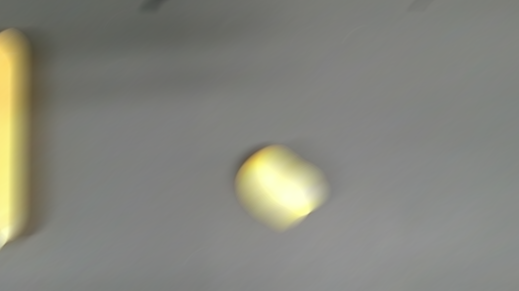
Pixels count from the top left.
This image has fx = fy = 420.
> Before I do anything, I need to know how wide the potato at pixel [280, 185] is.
5.7 cm
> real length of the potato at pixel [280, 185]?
9.1 cm
